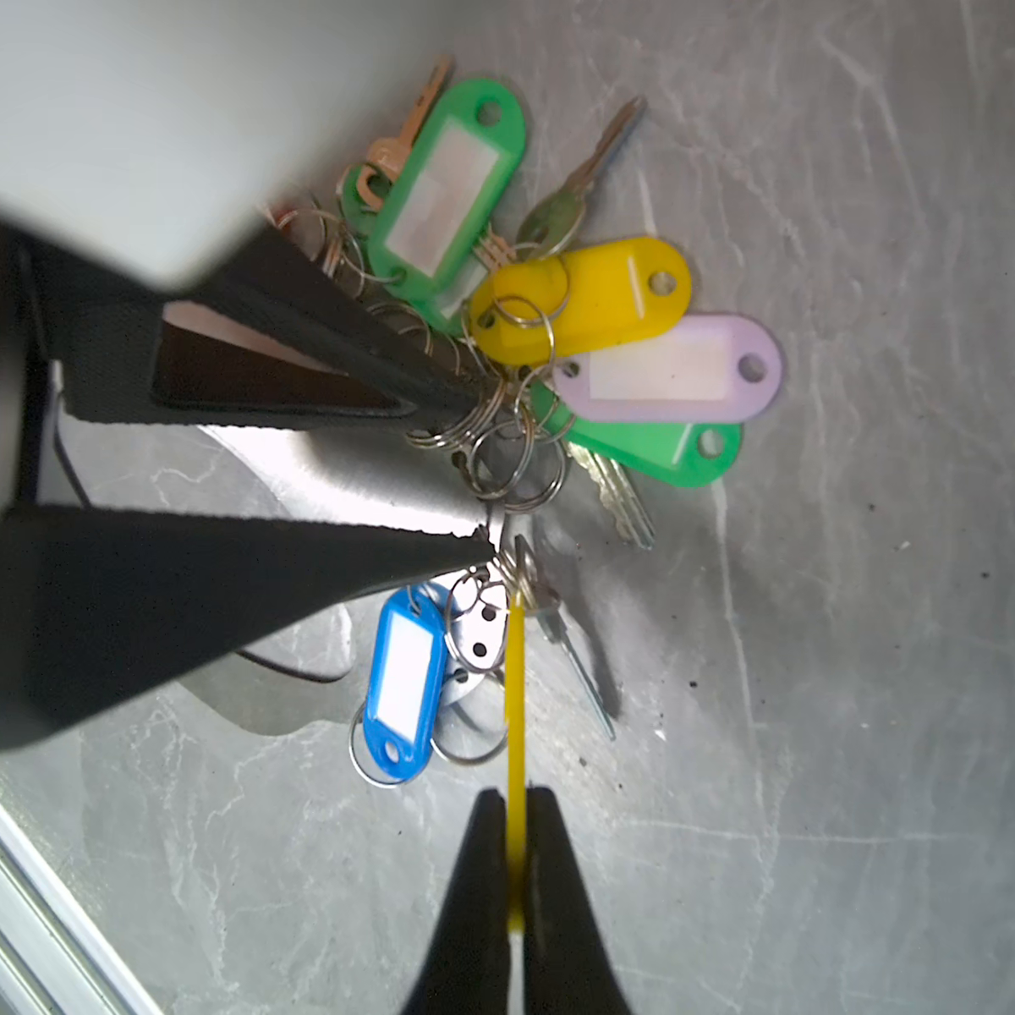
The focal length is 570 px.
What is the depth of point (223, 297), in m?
0.080
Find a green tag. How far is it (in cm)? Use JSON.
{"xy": [464, 156], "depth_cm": 13.2}
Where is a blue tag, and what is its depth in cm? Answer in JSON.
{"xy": [408, 653], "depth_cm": 15.1}
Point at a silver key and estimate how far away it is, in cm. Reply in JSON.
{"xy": [617, 495], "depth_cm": 13.8}
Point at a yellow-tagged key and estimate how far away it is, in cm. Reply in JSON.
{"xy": [628, 283], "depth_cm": 12.6}
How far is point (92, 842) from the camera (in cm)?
19.2
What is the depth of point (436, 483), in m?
0.147
